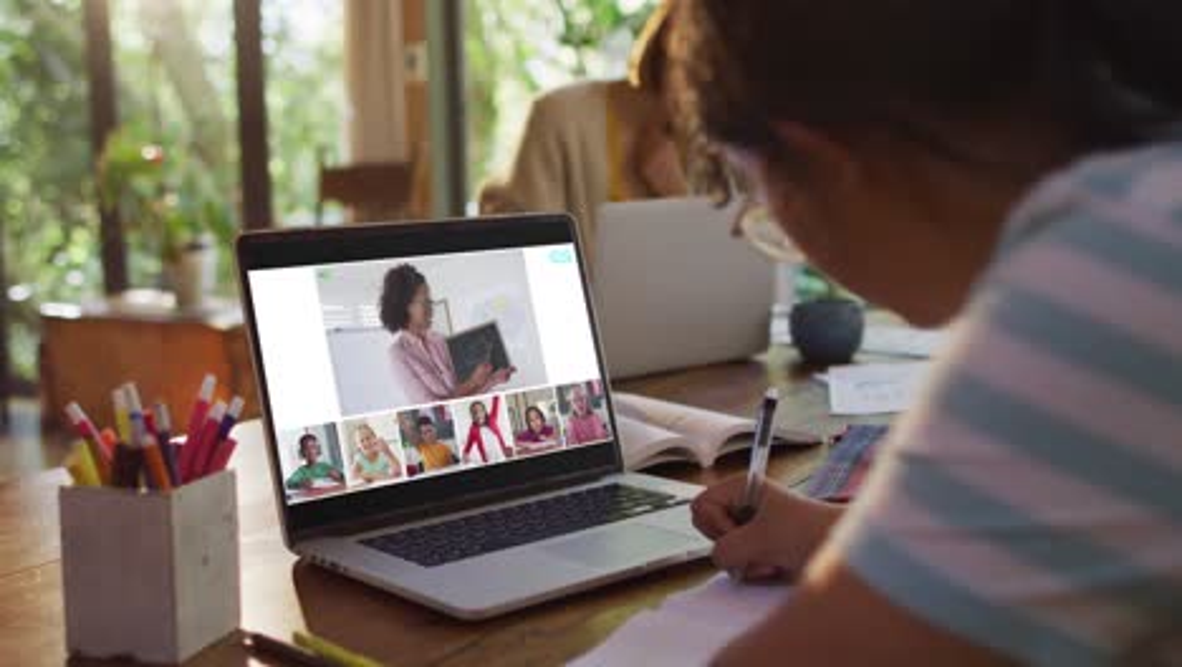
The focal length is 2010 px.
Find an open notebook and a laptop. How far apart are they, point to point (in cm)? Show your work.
Open notebook: at (690, 433), depth ≈ 185.5 cm
Laptop: at (440, 433), depth ≈ 163.8 cm
Gap in the image plane ≈ 21.4 cm
Depth gap = 185.5 - 163.8 = 21.7 cm
Distance = sqrt(gap in the image plane^2 + depth gap^2) = sqrt(21.4^2 + 21.7^2) = 30.5 cm
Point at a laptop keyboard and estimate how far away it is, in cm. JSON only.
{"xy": [521, 524], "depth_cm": 159.7}
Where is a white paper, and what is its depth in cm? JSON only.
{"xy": [875, 387], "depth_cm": 216.9}
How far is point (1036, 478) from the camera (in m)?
1.01
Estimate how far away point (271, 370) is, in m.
1.55
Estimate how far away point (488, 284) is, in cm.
170.5
